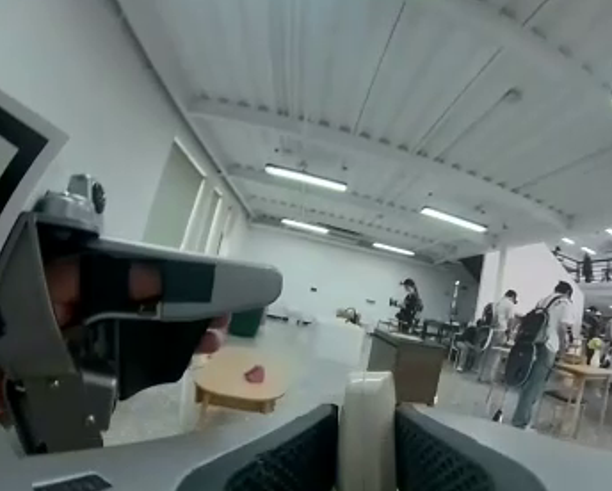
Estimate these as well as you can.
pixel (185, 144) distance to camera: 4.08m
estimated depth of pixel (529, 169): 2.57m
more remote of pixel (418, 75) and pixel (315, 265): pixel (315, 265)
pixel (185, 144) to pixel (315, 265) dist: 3.30m
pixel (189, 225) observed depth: 5.08m
